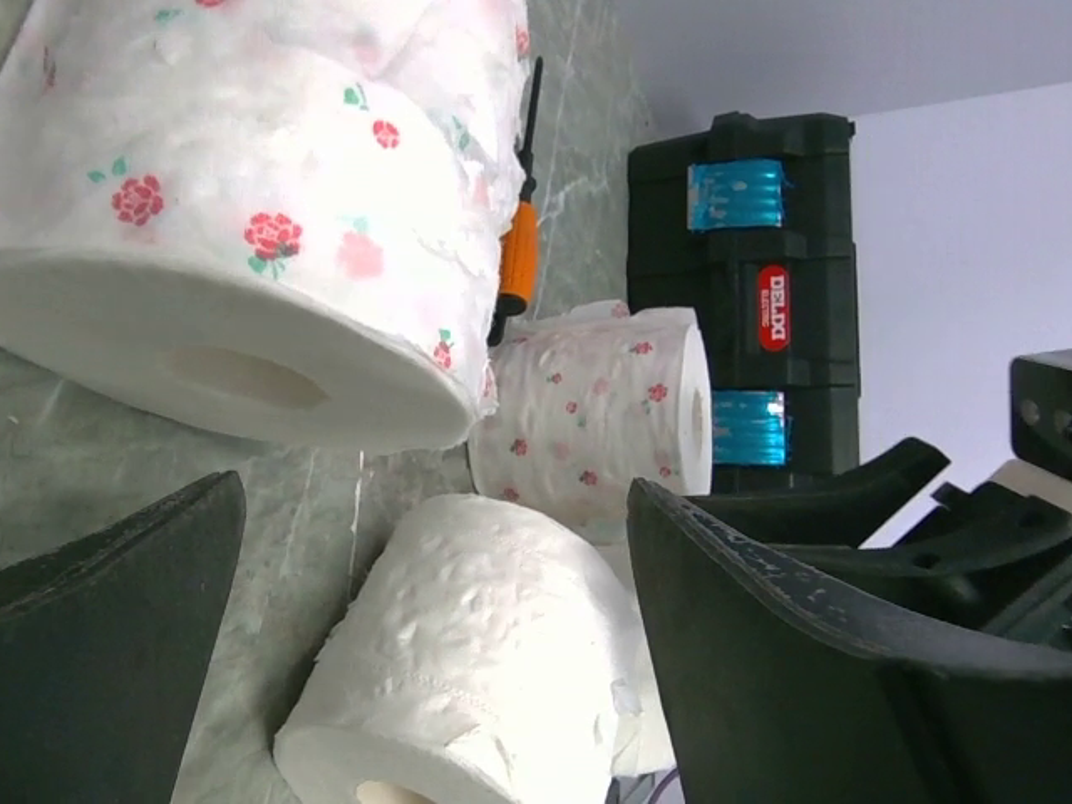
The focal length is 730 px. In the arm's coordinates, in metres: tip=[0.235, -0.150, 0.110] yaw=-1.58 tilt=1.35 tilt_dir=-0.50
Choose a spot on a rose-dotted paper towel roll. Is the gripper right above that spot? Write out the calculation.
Rose-dotted paper towel roll: pixel (598, 422)
Where the gripper would land: (93, 491)
Error right in the image ≈ 0.220 m
Error up in the image ≈ 0.042 m
Image right, in the arm's axes = (cos(yaw), sin(yaw)) = (cos(-1.58), sin(-1.58)) = (-0.009, -1.000)
Image up, in the arm's axes = (-sin(yaw), cos(yaw)) = (1.000, -0.009)
Move = error right × image right + error up × image up = 0.220 × (-0.009, -1.000) + 0.042 × (1.000, -0.009) = (0.040, -0.220) m
Target = tip + move = (0.235, -0.150) + (0.040, -0.220) = (0.275, -0.370) m
Length of the move = √(0.040² + (-0.220)²) = 0.224 m
Lined up (within 0.02 m)? 0.224 ≥ 0.02, so no
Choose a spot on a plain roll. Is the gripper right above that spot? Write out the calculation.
Plain roll: pixel (466, 694)
Where the gripper would land: (93, 491)
Error right in the image ≈ 0.076 m
Error up in the image ≈ -0.058 m
Image right, in the arm's axes = (cos(yaw), sin(yaw)) = (cos(-1.58), sin(-1.58)) = (-0.009, -1.000)
Image up, in the arm's axes = (-sin(yaw), cos(yaw)) = (1.000, -0.009)
Move = error right × image right + error up × image up = 0.076 × (-0.009, -1.000) + (-0.058) × (1.000, -0.009) = (-0.059, -0.075) m
Target = tip + move = (0.235, -0.150) + (-0.059, -0.075) = (0.176, -0.225) m
Length of the move = √((-0.059)² + (-0.075)²) = 0.095 m
Lined up (within 0.02 m)? 0.095 ≥ 0.02, so no
